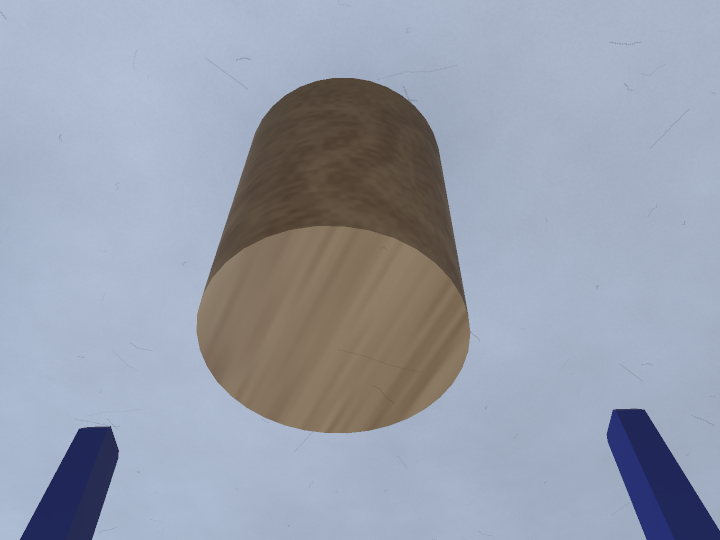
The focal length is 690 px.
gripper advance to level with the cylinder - 26 millimeters
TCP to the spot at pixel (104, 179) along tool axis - 114 millimeters
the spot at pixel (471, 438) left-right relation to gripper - right
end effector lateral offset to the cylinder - left 5 millimeters
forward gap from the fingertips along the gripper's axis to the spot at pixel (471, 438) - 112 millimeters
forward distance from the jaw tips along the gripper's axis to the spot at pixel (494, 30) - 109 millimeters
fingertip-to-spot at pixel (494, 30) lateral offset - right 41 millimeters
